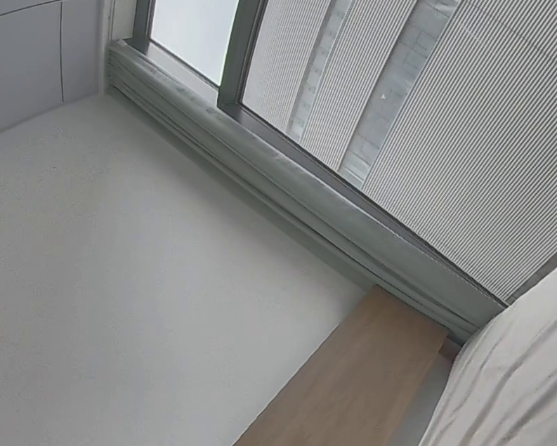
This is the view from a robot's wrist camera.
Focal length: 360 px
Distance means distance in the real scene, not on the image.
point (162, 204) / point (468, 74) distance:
1.4 meters
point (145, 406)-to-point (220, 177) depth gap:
0.8 meters
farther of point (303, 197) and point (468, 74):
point (303, 197)
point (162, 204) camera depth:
1.8 meters
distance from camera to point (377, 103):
1.4 meters
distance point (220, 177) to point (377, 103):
0.9 meters
